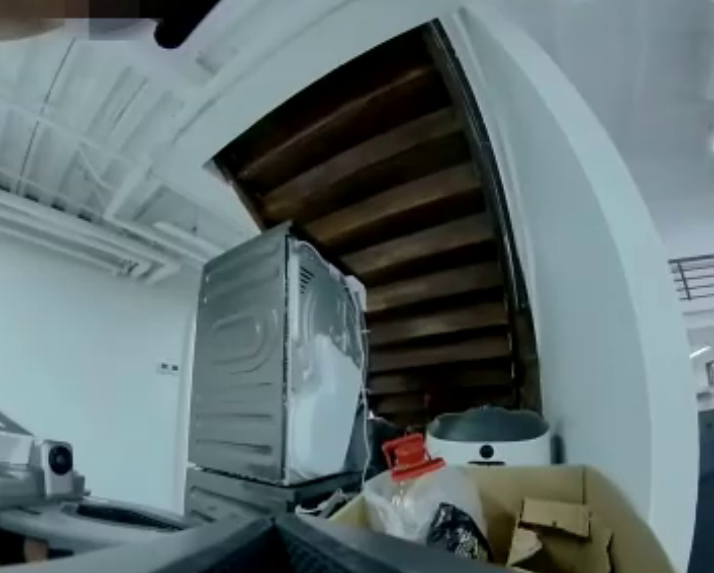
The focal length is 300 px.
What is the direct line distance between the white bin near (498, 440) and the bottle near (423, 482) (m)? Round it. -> 0.7
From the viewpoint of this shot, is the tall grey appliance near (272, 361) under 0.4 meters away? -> No.
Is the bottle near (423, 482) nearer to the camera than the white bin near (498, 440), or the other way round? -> bottle
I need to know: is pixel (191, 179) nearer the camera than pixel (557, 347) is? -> No.
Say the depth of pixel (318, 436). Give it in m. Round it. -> 0.8
